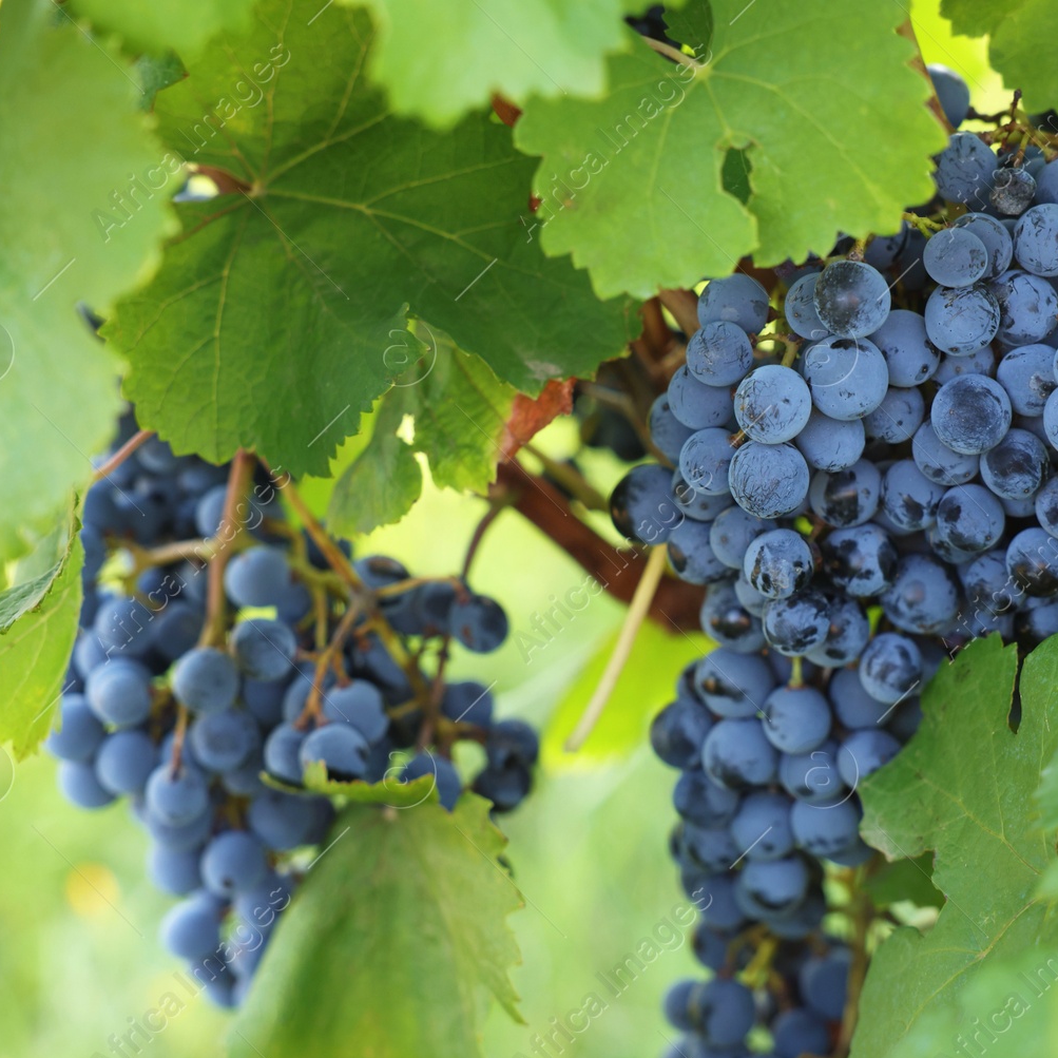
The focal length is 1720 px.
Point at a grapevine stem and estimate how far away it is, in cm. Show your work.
Pixel: (620, 649)
Opposite edges: (574, 753), (665, 547)
Apparent size = √((665 - 574)² + (753 - 547)²) = 225 px
Real size ≈ 4.5 cm
Distance = focal length · real size / apparent size = 1720 · 4.5 / 225 = 34.4 cm
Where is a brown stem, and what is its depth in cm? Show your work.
Pixel: (599, 552)
Opposite edges: (499, 475), (696, 627)
Apparent size = √((696 - 499)² + (627 - 475)²) = 249 px
Real size ≈ 5.4 cm
Distance = focal length · real size / apparent size = 1720 · 5.4 / 249 = 37.3 cm
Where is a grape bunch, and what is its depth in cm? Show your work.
Pixel: (256, 691)
Opposite edges: (135, 422), (322, 843)
Apparent size = √((322 - 135)² + (843 - 422)²) = 461 px
Real size ≈ 10.0 cm
Distance = focal length · real size / apparent size = 1720 · 10.0 / 461 = 37.3 cm
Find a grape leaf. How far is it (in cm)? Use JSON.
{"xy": [10, 655], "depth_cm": 32.2}
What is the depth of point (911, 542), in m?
0.309
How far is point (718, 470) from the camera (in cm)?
29.8
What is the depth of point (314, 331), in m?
0.307
